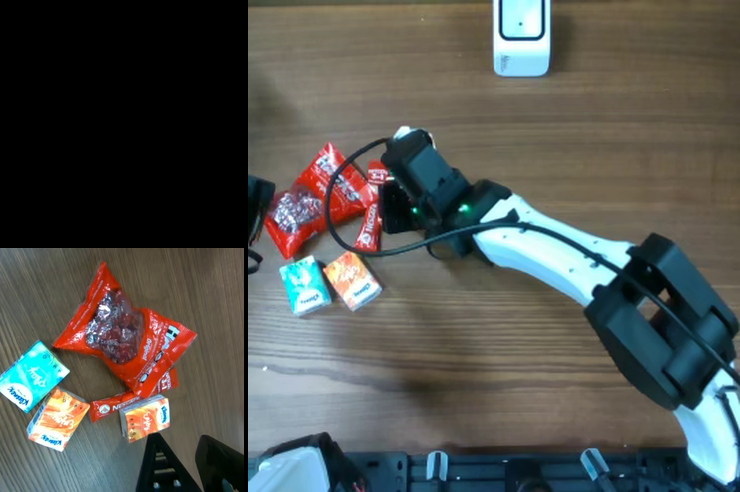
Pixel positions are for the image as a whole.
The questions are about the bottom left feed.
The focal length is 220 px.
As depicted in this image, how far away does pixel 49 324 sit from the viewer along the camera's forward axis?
0.26 m

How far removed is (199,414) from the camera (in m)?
0.42

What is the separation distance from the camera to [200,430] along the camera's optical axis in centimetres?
43.1

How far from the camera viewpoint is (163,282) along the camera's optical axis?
1.057ft

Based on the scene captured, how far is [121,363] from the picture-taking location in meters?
0.28

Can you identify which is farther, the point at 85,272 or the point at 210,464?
the point at 85,272

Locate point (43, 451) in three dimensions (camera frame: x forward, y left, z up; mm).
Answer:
(298, 111, -116)

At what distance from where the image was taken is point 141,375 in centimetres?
30.6

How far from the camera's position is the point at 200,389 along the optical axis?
0.41 m

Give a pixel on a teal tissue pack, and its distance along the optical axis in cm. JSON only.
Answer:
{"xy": [31, 375], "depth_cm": 23.9}

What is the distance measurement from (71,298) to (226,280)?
0.830ft

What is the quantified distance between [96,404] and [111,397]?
0.03 m

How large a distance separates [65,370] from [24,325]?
0.07 meters

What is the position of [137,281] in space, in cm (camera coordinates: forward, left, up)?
(30.3, -2.0, 12.0)

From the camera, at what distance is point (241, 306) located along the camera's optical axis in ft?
1.32

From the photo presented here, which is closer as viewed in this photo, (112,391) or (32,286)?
(32,286)

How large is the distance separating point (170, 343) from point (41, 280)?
0.19 m

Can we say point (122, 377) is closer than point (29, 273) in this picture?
No
